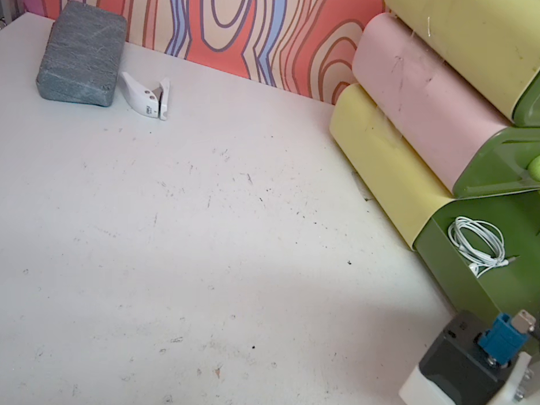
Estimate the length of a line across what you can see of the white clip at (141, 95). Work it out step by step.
Actual span ≈ 4.6 cm
Opposite edges: (123, 93), (168, 99)
Span in the image = √((168 − 123)² + (99 − 93)²) = 45 px
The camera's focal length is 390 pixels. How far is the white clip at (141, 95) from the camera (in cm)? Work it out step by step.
Distance from the camera = focal length × actual span ÷ span in the image = 390 × 4.6 ÷ 45 = 39.9 cm
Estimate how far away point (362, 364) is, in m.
0.297
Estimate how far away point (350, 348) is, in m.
0.304
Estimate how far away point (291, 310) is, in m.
0.311
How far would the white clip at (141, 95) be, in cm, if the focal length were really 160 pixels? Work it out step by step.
Distance from the camera = focal length × actual span ÷ span in the image = 160 × 4.6 ÷ 45 = 16.4 cm
